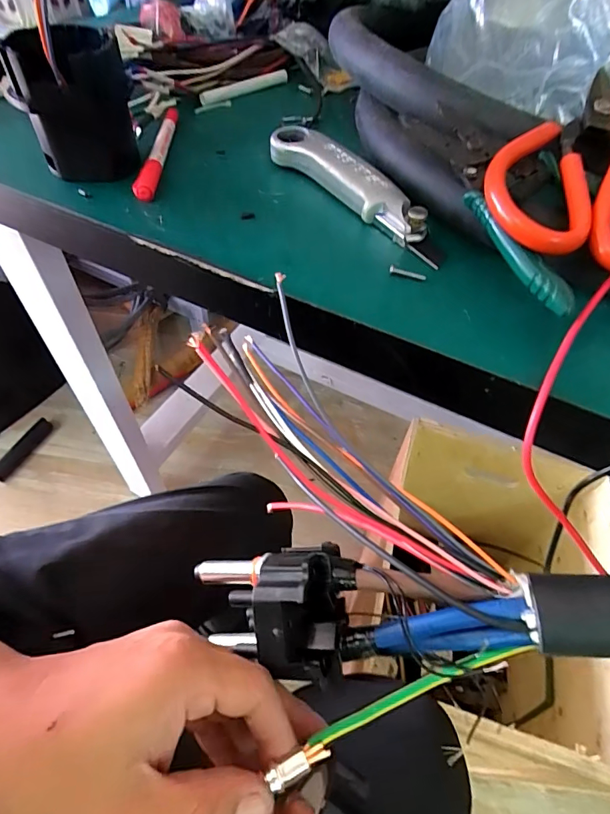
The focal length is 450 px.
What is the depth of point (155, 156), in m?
0.34
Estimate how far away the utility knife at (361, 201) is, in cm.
31.2
